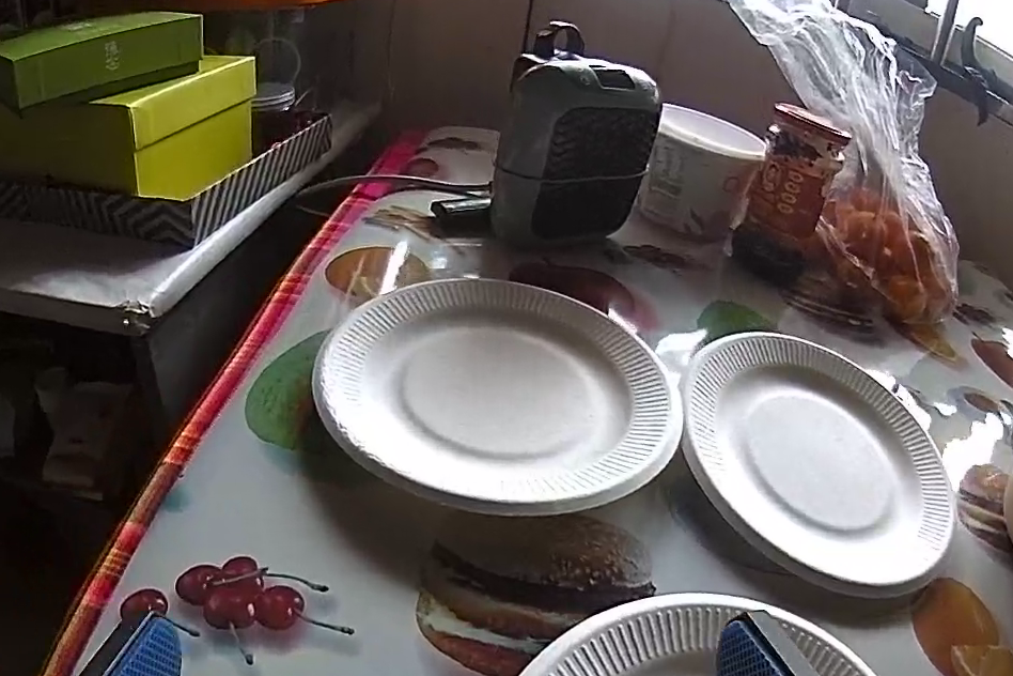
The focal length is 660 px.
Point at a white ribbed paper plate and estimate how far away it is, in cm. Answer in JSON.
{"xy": [799, 443], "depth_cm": 31.4}
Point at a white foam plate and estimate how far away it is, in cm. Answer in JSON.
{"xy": [479, 395], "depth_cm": 32.1}
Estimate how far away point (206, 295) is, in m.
0.475
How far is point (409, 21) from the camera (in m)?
0.644
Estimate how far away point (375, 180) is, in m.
0.500
